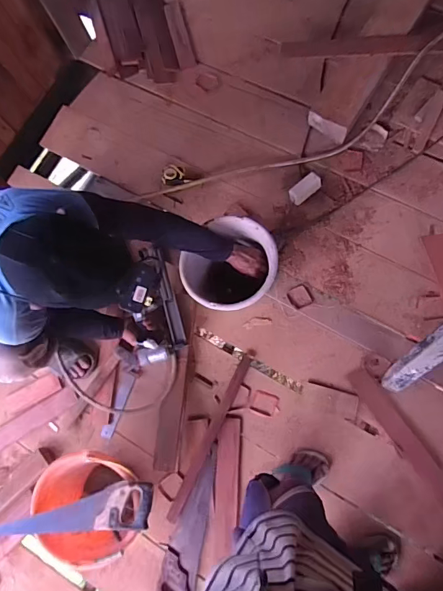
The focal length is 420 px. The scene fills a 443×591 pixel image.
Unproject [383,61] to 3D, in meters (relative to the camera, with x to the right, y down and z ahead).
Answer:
(0.518, -0.745, 1.345)

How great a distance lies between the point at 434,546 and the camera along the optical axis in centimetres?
114.7

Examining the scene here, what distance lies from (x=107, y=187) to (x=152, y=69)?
46.2 cm

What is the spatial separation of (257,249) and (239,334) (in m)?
0.29

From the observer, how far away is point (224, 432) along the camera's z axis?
1294 mm

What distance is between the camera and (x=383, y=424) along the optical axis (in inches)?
47.81

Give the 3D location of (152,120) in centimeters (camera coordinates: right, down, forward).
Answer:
(-24.8, -62.9, 152.0)

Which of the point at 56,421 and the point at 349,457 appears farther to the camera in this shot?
the point at 56,421

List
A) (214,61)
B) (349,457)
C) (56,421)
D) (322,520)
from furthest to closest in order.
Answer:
(214,61)
(56,421)
(349,457)
(322,520)

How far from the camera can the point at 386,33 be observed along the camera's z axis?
1362 mm

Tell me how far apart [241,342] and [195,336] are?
150 millimetres

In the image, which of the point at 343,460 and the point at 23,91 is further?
the point at 23,91

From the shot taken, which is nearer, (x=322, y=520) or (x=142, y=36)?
(x=322, y=520)

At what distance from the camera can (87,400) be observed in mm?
1363

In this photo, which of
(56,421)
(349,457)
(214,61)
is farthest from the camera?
(214,61)

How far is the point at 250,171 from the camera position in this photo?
1.40 meters

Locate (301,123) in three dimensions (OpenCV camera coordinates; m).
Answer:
(0.271, -0.583, 1.437)

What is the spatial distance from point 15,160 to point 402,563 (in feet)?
5.93

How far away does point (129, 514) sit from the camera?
110.3 cm

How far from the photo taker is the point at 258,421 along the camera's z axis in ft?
4.21

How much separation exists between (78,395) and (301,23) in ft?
4.82

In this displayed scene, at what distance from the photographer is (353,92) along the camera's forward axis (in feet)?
4.41

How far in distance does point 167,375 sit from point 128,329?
0.19 metres
